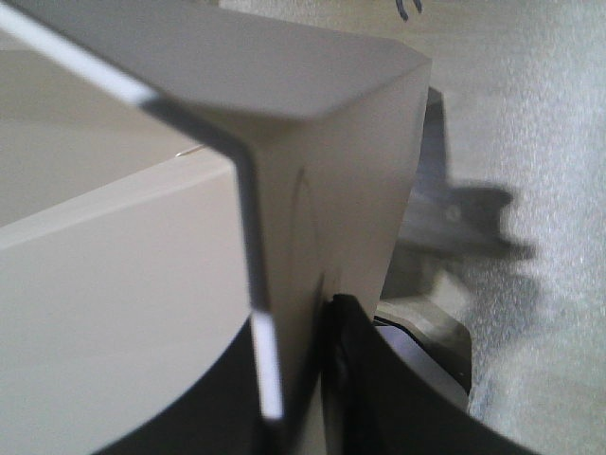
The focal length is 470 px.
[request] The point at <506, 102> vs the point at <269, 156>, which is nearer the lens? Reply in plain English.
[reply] The closer one is the point at <269, 156>.
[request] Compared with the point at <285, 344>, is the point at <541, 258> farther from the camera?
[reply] Yes
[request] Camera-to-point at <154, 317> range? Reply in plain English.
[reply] Roughly 28.9 centimetres from the viewpoint.
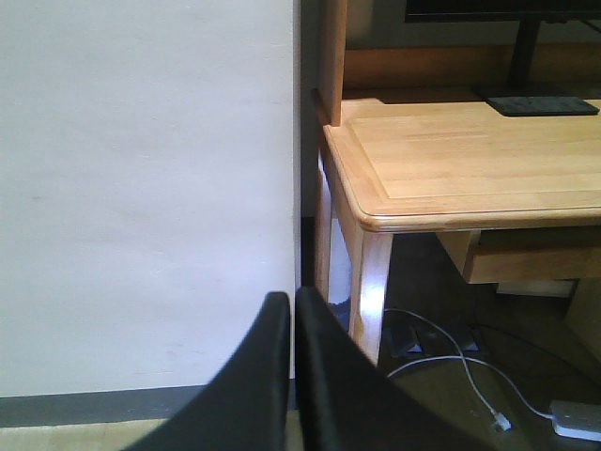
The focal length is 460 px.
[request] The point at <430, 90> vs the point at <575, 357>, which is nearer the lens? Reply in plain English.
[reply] The closer one is the point at <430, 90>.
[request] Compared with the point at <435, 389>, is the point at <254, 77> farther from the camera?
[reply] No
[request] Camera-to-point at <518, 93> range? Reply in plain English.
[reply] Roughly 90.6 centimetres from the viewpoint.
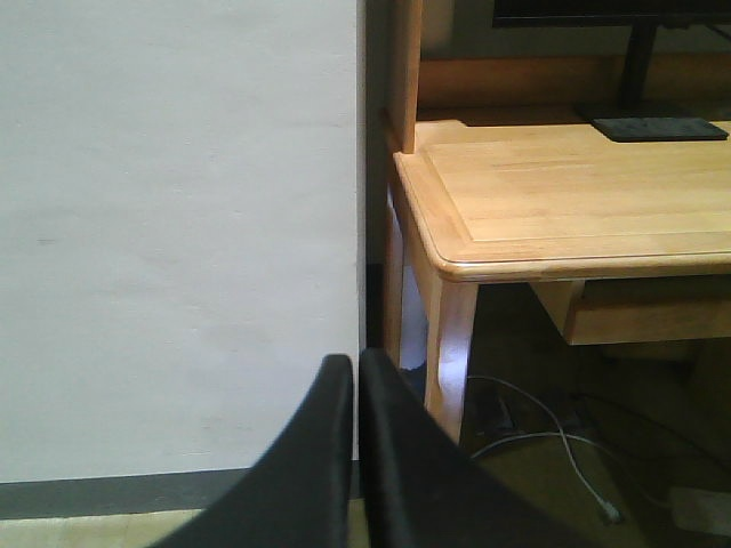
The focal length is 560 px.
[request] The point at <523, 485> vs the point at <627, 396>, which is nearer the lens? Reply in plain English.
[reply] The closer one is the point at <523, 485>.
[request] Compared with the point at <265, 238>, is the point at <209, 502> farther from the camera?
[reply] Yes
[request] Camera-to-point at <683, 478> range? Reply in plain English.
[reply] Roughly 119.0 centimetres from the viewpoint.
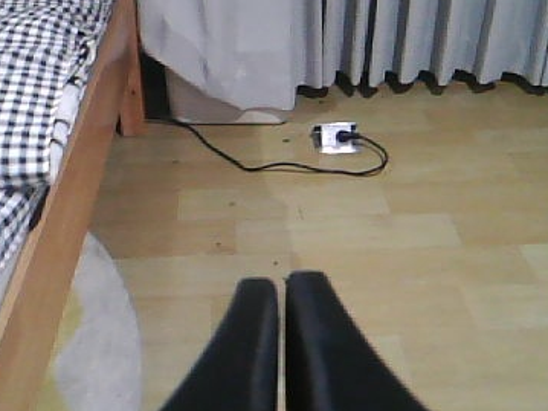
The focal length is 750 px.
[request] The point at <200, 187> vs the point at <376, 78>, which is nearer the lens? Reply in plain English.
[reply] The closer one is the point at <200, 187>.
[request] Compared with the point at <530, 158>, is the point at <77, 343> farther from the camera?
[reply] No
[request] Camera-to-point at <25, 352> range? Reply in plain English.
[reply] Roughly 94.7 centimetres from the viewpoint.
